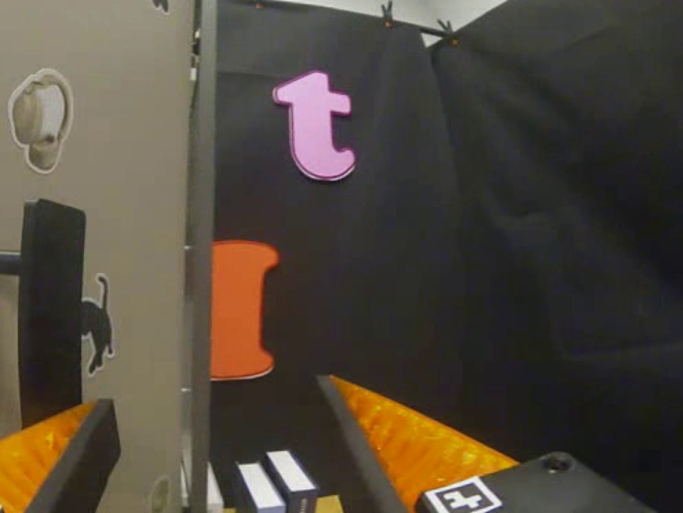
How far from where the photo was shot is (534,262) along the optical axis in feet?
3.016

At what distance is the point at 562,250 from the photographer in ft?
2.848

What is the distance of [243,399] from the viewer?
0.838 meters

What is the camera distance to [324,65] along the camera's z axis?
0.987 m

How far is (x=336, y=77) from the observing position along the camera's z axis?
995mm

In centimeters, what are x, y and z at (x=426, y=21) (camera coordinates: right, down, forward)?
(45.0, -111.2, 166.2)

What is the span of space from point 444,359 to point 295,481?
56.0 centimetres

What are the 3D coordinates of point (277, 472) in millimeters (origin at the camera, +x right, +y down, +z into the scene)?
(-68, 366, 587)

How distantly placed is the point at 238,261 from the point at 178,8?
0.600m

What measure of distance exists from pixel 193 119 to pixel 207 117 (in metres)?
0.013

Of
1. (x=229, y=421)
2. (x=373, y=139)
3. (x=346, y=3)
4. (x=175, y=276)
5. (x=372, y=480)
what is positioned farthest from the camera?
(x=346, y=3)

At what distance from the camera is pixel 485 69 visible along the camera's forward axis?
1.009 m

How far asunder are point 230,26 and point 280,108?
28.2cm

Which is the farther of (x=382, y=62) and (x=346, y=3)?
(x=346, y=3)

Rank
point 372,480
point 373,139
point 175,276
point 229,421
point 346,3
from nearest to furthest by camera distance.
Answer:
point 372,480
point 175,276
point 229,421
point 373,139
point 346,3

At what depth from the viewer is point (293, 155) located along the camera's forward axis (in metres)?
0.919

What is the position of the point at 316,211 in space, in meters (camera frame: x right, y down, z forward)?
(-0.053, -0.107, 0.929)

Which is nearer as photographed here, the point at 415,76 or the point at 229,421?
the point at 229,421

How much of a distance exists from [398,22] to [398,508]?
4.338 ft

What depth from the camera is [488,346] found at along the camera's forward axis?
3.238ft

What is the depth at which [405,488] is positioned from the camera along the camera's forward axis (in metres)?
0.091

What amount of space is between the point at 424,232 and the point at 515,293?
0.883ft
